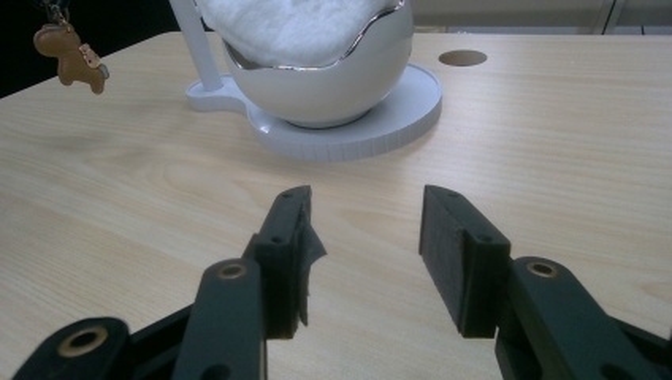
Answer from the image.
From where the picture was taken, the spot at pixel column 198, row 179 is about 25.4 centimeters away.
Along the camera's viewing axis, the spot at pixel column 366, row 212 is 20.6 centimeters out.
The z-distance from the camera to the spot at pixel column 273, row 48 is 20.8 centimeters.
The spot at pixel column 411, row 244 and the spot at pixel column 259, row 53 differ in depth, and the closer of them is the spot at pixel column 411, row 244.
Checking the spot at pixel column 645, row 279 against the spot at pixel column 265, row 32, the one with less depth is the spot at pixel column 645, row 279.
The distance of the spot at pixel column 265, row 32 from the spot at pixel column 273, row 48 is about 1.1 centimeters.
